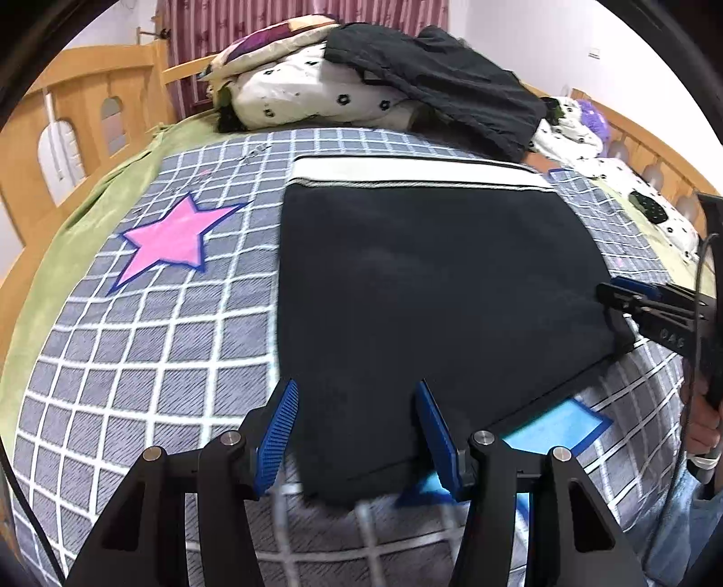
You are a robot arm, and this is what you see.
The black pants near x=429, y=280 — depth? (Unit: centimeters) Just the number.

17.3

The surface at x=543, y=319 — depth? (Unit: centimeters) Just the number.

15.7

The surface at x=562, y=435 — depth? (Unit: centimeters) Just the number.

13.4

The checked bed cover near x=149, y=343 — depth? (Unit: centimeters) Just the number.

16.7

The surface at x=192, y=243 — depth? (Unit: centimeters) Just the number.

24.4

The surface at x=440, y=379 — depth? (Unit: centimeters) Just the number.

12.9

